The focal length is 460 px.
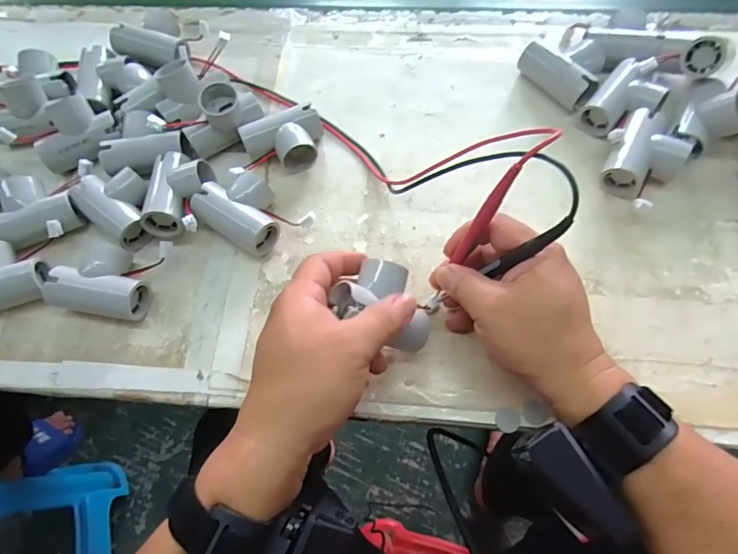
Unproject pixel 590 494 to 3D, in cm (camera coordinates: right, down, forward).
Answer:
(12.2, 12.0, 25.5)

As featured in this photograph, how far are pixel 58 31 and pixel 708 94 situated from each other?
0.680m

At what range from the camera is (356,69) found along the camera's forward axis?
0.487 m

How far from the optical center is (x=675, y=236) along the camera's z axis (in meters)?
0.388

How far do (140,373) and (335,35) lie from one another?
0.399 m

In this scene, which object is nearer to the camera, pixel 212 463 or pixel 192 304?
pixel 212 463

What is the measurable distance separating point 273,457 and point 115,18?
551mm

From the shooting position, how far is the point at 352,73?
1.592ft

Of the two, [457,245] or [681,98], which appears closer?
[457,245]

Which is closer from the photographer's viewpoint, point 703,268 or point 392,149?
point 703,268

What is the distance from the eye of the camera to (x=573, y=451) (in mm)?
264

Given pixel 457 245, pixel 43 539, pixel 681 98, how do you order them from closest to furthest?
pixel 457 245, pixel 681 98, pixel 43 539

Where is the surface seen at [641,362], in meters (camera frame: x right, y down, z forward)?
(0.206, 0.064, 0.349)

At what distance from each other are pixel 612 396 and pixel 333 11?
0.488m

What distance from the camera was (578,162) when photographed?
427 millimetres

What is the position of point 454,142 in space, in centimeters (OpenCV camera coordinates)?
(8.2, -13.0, 44.7)

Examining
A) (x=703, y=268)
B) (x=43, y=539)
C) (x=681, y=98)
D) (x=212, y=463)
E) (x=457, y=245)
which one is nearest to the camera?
(x=212, y=463)

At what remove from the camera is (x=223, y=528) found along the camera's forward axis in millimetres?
235

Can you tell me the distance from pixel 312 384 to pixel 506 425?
0.161 m

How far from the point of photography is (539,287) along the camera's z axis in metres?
0.285

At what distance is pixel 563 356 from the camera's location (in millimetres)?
277

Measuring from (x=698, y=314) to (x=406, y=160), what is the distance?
27.4 centimetres

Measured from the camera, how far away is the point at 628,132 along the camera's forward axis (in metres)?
0.394
